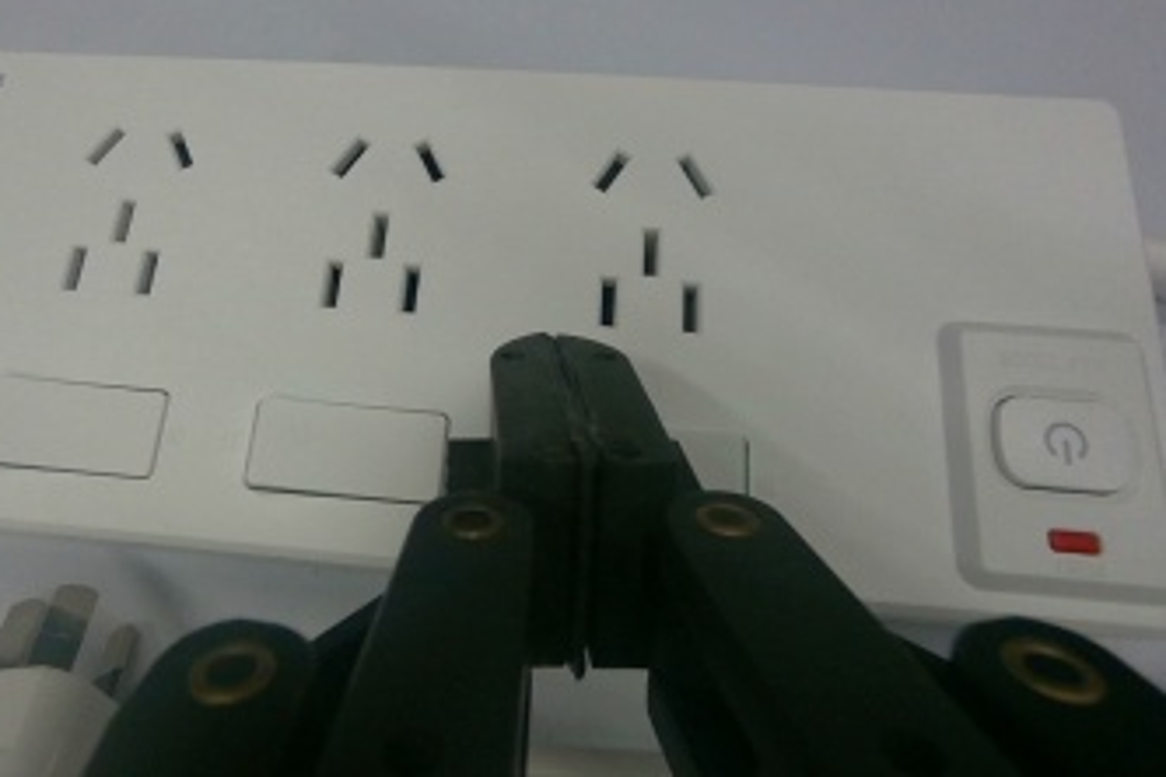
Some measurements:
Width-wise, the power button at (1066, 446) comes in at 1.3 centimeters.
Taking its longest dimension, the power button at (1066, 446) measures about 1.8 centimeters.
The distance separating the white power strip at (201, 264) and the power button at (1066, 446) is roughly 13.3 centimeters.
The photo places the white power strip at (201, 264) at a depth of 12.5 centimeters.
